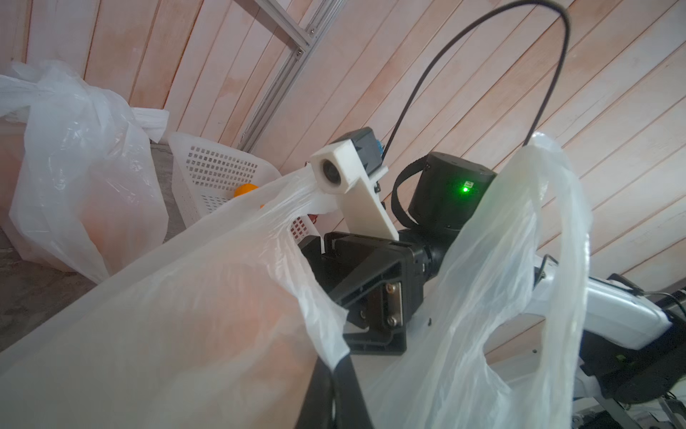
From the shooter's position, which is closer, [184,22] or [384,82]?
[184,22]

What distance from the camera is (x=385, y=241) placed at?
174mm

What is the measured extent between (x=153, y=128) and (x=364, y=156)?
37.6cm

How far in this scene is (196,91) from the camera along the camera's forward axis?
1.822 ft

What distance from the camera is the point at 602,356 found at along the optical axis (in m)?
0.299

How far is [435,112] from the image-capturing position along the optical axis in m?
0.615

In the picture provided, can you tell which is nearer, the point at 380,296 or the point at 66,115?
the point at 380,296

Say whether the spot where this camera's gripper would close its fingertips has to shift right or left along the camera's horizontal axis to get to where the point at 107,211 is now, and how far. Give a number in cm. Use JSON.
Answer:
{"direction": "left", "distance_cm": 24.8}

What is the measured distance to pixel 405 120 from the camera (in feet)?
2.095

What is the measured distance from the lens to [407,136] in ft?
2.110

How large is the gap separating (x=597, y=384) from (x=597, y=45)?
61.2cm

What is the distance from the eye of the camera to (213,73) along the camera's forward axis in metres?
0.555

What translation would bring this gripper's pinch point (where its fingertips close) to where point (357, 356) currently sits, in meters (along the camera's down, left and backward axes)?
(0.023, -0.012, -0.042)

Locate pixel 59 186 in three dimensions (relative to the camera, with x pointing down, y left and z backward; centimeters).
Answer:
(-2.8, 24.9, -21.5)

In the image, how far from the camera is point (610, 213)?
1.774 feet

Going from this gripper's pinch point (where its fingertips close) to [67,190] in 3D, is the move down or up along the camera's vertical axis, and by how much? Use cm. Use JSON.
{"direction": "up", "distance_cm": 7.6}

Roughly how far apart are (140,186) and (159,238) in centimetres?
5.9

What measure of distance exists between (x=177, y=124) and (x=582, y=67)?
0.920 meters

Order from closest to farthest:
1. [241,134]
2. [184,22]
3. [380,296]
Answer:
[380,296] → [184,22] → [241,134]

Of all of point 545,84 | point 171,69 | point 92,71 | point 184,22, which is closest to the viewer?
point 92,71

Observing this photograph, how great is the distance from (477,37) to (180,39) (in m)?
0.643

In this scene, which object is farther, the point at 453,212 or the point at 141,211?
the point at 141,211

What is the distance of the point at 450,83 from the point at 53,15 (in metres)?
0.723

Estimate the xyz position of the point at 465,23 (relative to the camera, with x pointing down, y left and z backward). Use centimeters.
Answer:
(-43.1, -30.4, -56.4)

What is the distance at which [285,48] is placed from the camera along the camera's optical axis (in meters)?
0.650

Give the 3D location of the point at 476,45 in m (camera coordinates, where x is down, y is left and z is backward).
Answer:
(-0.383, -0.330, -0.565)

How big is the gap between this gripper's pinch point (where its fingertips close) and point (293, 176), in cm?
12.2
